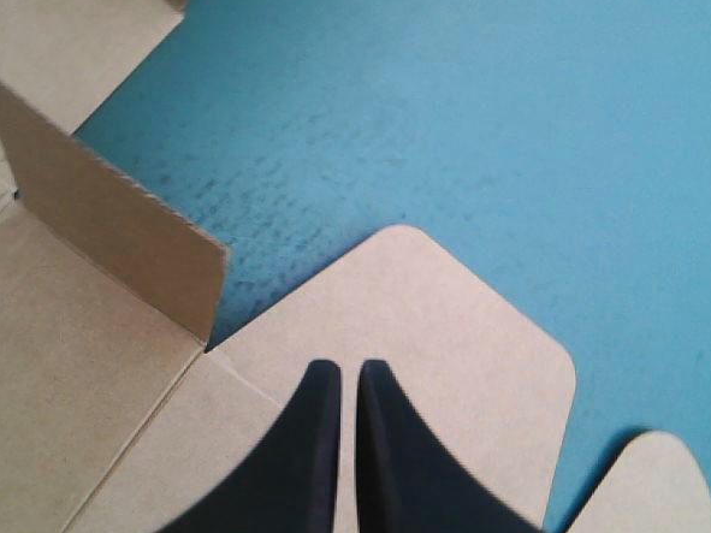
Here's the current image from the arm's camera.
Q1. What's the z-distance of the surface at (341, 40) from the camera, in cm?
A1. I'd estimate 27.2 cm.

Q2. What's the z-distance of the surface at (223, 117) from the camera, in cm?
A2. I'd estimate 25.7 cm.

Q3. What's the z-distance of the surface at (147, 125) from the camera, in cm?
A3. I'd estimate 24.9 cm.

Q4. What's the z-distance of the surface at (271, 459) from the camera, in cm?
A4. I'd estimate 8.3 cm.

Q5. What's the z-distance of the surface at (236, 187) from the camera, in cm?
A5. I'd estimate 25.8 cm.

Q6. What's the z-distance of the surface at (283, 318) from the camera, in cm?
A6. I'd estimate 26.0 cm.

